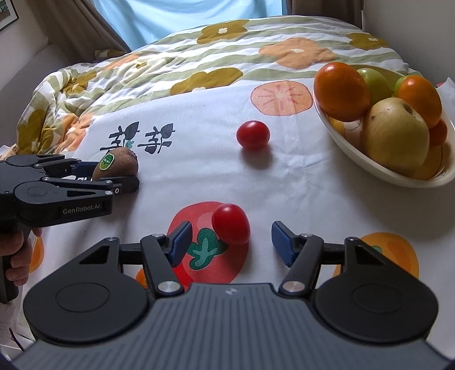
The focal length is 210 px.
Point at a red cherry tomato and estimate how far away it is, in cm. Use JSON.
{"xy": [230, 223], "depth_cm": 15.9}
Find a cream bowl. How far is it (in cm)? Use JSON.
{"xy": [369, 163], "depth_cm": 14.6}
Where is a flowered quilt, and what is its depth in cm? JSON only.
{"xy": [170, 66], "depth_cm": 82.8}
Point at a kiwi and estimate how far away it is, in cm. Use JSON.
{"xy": [118, 166], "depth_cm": 20.7}
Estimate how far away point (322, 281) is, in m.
0.123
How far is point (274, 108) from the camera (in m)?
0.253
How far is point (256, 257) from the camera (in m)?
0.161
